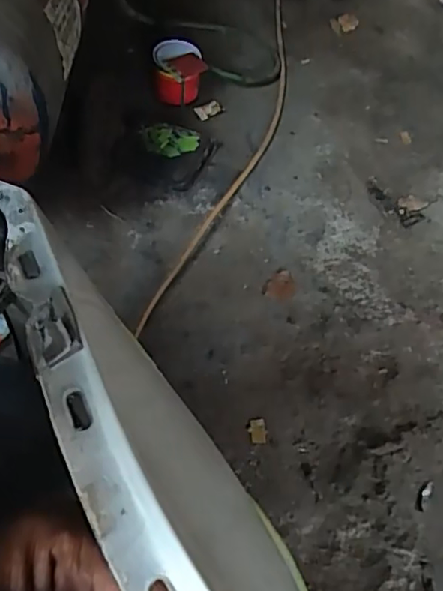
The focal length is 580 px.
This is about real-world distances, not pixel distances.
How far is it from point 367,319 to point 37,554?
2.027ft

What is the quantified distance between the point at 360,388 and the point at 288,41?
2.174 feet

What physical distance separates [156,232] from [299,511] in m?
0.39

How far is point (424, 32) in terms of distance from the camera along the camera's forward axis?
100.7cm

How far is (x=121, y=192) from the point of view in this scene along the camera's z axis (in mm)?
810

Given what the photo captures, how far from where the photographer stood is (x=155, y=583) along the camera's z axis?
141 millimetres

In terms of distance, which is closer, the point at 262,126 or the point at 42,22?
the point at 42,22

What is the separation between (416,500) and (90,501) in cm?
54.8

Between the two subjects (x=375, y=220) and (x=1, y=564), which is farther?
(x=375, y=220)

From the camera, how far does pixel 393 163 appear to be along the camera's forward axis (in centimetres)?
88.8

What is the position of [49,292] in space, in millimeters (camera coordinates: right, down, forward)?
(-55, -1, 183)

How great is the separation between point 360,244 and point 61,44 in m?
0.47

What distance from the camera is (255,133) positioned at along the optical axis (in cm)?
85.8

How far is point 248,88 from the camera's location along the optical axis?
0.91m

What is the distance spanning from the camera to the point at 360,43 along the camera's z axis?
1.01m

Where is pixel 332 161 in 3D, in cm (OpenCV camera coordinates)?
(16.4, -19.8, 85.4)

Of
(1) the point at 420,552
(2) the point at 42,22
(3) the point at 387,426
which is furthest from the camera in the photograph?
(3) the point at 387,426

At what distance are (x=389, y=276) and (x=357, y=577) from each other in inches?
14.20

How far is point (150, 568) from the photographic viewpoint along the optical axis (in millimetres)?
141

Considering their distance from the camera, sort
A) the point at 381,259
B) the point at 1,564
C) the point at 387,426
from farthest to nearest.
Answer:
the point at 381,259 → the point at 387,426 → the point at 1,564

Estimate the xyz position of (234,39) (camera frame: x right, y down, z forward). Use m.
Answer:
(0.023, -0.450, 0.991)

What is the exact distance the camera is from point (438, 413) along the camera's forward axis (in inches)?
26.76

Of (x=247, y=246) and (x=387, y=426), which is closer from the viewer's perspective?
(x=387, y=426)
